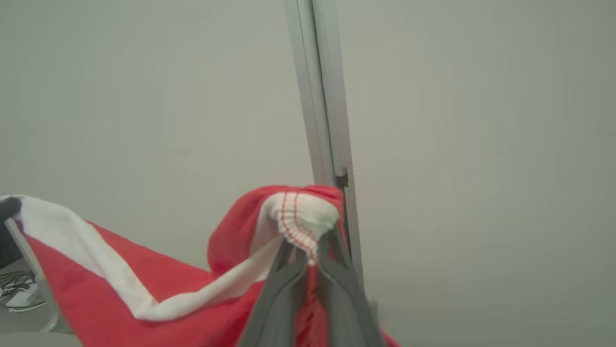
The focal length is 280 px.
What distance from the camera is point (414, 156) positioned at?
0.42 meters

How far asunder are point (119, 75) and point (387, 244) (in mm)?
597

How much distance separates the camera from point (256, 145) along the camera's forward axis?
50.3 cm

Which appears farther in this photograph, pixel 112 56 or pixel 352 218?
pixel 112 56

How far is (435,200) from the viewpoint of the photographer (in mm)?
430

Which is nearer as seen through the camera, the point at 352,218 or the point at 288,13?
the point at 288,13

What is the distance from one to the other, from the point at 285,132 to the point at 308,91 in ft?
0.24

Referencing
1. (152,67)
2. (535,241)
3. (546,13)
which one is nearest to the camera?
(546,13)

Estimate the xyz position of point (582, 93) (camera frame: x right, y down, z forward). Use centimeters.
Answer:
(33.6, -9.8, 34.0)

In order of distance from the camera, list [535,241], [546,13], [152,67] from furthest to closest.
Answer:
1. [152,67]
2. [535,241]
3. [546,13]

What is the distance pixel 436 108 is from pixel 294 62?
0.717 feet

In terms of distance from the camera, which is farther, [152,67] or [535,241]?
[152,67]

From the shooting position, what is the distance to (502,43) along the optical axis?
354 mm

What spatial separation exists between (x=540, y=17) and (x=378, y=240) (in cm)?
36.8

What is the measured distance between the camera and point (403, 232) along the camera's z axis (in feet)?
1.51

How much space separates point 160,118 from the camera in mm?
549

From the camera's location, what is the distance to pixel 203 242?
0.61m

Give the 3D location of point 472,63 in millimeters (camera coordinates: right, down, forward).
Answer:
(211, -141, 370)

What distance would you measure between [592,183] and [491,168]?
125mm

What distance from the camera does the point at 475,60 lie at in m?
0.37

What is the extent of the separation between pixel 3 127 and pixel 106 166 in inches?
13.93

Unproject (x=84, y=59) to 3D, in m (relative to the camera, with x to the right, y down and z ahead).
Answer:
(-0.448, -0.228, 0.565)

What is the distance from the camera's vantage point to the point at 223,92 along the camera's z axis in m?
0.49
